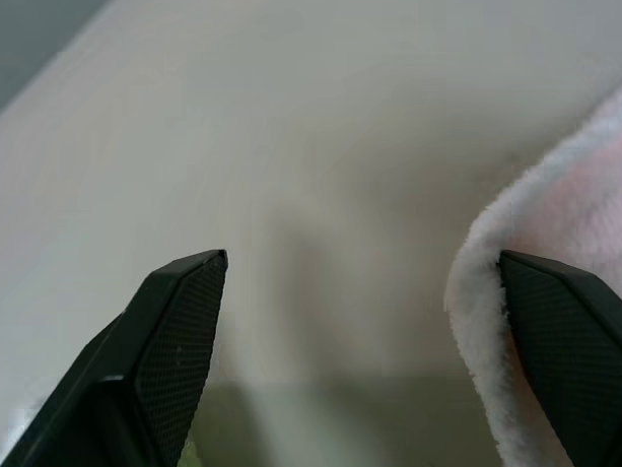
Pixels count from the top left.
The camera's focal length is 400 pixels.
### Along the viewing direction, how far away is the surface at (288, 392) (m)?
About 0.139 metres.

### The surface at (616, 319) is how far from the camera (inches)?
About 2.5 inches.

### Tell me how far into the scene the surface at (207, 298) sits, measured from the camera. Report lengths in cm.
About 9.0 centimetres.

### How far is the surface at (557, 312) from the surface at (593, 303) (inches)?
About 0.3 inches.

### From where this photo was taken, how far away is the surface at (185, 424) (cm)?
About 7.5 centimetres.

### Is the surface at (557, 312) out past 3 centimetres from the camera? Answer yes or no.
Yes.

